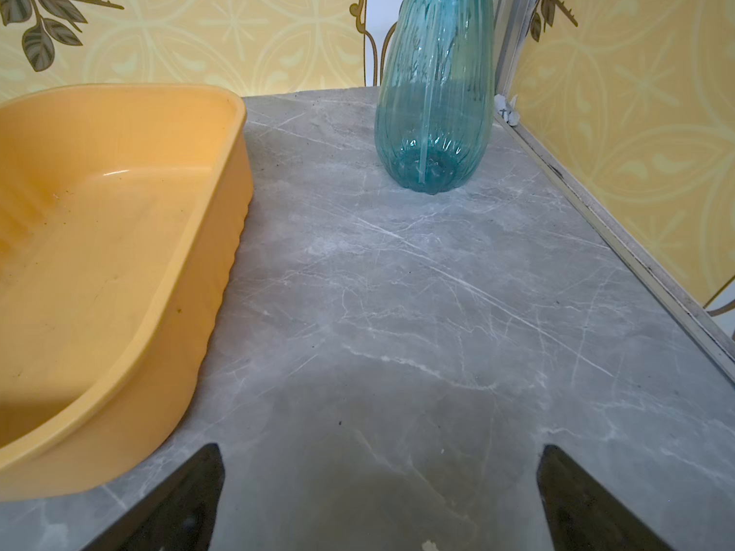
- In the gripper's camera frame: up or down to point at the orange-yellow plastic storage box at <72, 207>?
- Up
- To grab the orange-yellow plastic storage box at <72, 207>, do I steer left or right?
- Left
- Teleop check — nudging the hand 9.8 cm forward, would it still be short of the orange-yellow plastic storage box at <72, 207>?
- Yes
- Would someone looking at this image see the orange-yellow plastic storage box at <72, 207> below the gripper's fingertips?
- No
